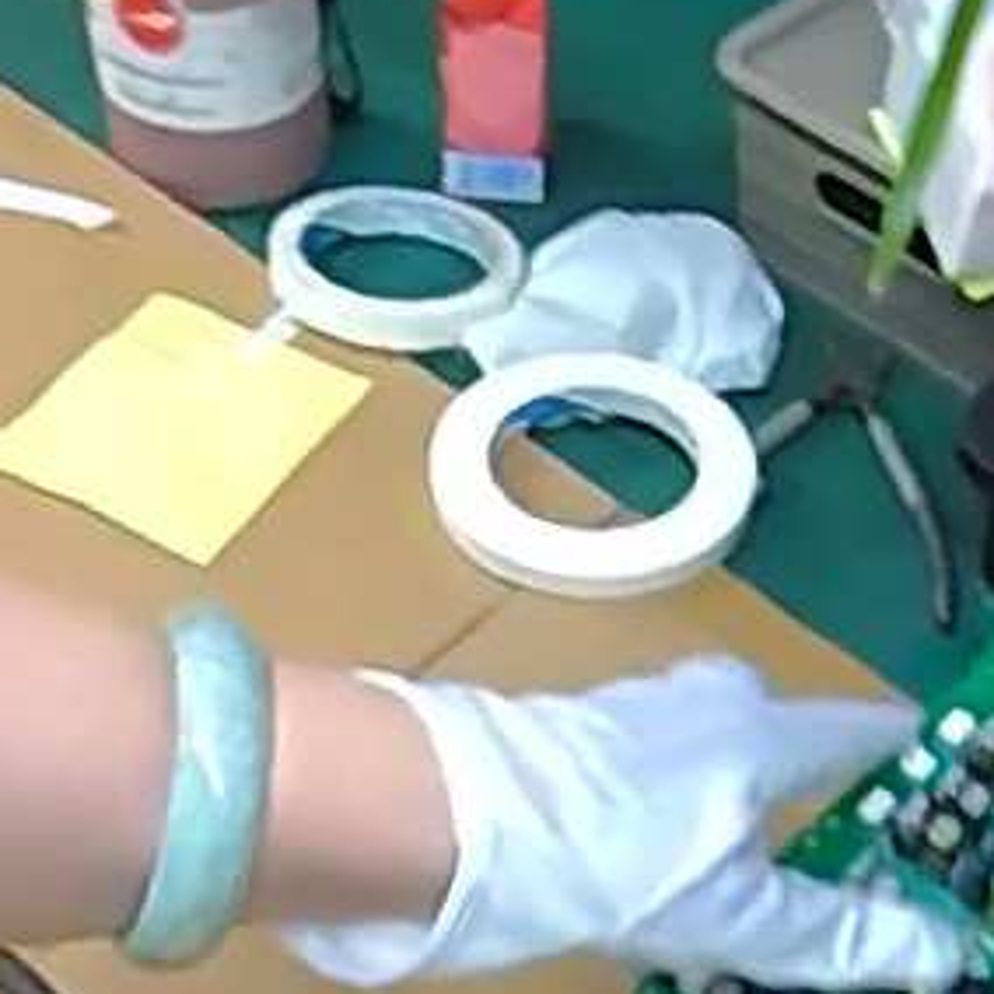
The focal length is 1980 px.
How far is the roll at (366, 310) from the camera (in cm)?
77.8
